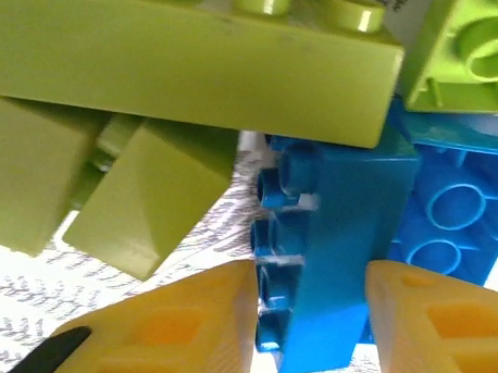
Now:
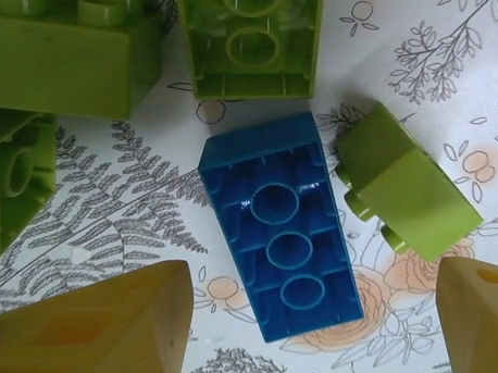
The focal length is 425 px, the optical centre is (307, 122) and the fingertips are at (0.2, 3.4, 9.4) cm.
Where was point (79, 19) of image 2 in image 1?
[339, 25]
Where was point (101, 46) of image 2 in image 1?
[367, 62]
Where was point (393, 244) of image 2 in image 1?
out of view
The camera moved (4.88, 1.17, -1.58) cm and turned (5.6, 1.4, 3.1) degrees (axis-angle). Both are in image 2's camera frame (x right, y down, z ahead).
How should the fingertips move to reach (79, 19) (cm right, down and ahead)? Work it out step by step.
In image 1: (339, 25)
Lens distortion: small
With the camera's turn undone = (339, 25) rotated by (-5.6, -1.4, -3.1) degrees = (324, 67)
Shift in x = 324 - 79 = 245 px
Pixels from centre = 324 - 307 = 17 px
Depth = (focal length · move right - pixels from centre · move ahead) / shift = (425 · 4.88 - 17 · (-1.58)) / 245 = (2074 - (-26.86)) / 245 = 2100.86 / 245 = 8.6 cm
Right of the camera = (x - centre x) · depth / focal length = (79 - 307) · 8.6 / 425 = -4.6 cm
Down from the camera = (y - centre y) · depth / focal length = (19 - 122) · 8.6 / 425 = -2.1 cm
Offset = (right, down, depth) - fingertips = (-4.6, -2.1, 8.6) - (0.2, 3.4, 9.4) = (-4.8, -5.5, -0.8) cm
Between the fingers? no
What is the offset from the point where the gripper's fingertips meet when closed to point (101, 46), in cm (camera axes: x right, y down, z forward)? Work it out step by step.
In image 1: (367, 62)
Lens distortion: small
With the camera's turn undone = (367, 62) rotated by (-5.6, -1.4, -3.1) degrees = (354, 101)
Shift in x = 354 - 101 = 253 px
Pixels from centre = 354 - 307 = 47 px
Depth = (focal length · move right - pixels from centre · move ahead) / shift = (425 · 4.88 - 47 · (-1.58)) / 253 = (2074 - (-74.26)) / 253 = 2148.26 / 253 = 8.5 cm
Right of the camera = (x - centre x) · depth / focal length = (101 - 307) · 8.5 / 425 = -4.1 cm
Down from the camera = (y - centre y) · depth / focal length = (46 - 122) · 8.5 / 425 = -1.5 cm
Offset = (right, down, depth) - fingertips = (-4.1, -1.5, 8.5) - (0.2, 3.4, 9.4) = (-4.3, -4.9, -0.9) cm
Between the fingers? no
